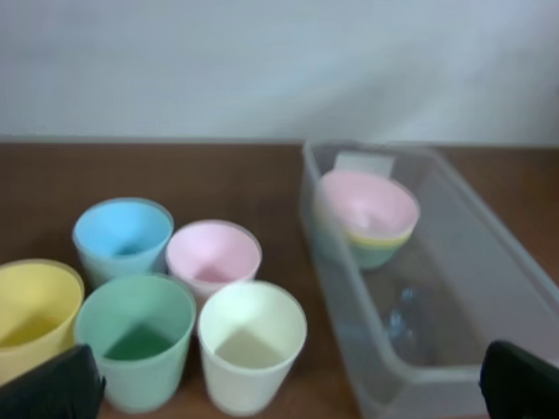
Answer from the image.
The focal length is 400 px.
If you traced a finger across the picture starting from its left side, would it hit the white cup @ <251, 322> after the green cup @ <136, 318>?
yes

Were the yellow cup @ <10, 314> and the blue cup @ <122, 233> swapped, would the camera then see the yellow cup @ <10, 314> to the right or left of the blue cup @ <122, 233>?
right

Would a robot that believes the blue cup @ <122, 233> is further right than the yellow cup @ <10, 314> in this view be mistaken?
no

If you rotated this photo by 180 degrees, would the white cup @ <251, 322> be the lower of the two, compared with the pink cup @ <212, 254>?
no

